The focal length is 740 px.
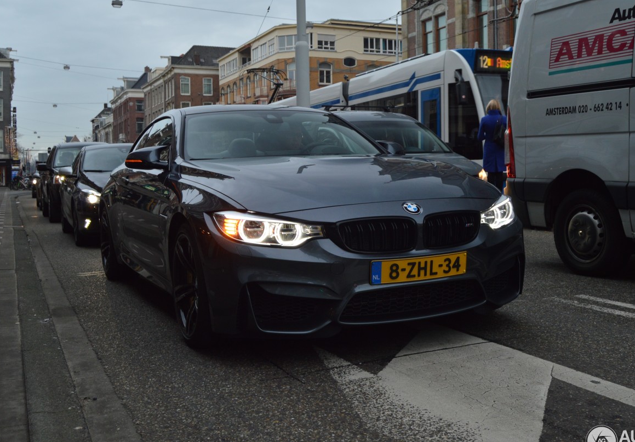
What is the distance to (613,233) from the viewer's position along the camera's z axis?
600cm

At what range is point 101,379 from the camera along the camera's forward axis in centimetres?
373

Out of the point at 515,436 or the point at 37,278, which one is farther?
the point at 37,278

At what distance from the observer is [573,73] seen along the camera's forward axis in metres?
6.22

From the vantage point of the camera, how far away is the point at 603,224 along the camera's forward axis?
6.09 metres

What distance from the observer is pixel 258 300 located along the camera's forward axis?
12.0 feet

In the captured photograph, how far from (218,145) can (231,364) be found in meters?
1.68

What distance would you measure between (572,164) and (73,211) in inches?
275

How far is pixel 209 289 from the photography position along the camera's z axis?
383 centimetres

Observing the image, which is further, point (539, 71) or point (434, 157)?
point (434, 157)

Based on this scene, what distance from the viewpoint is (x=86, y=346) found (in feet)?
14.5

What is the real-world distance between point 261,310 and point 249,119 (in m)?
2.02

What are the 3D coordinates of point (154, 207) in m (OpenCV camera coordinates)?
(-1.08, -0.09, 4.90)

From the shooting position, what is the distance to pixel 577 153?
20.3 feet

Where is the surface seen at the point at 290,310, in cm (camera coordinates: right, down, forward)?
(-14, 44, 367)

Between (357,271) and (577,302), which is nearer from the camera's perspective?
(357,271)

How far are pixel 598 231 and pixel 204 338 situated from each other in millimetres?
3684

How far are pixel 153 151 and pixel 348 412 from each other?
105 inches

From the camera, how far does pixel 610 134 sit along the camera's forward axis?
5852 mm

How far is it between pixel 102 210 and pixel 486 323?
3.96 m

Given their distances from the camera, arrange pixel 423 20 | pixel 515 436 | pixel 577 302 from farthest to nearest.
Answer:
1. pixel 423 20
2. pixel 577 302
3. pixel 515 436

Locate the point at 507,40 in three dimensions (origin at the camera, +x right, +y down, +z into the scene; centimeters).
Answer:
(798, -755, 3100)

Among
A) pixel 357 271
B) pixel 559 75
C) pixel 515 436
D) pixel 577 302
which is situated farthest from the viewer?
pixel 559 75
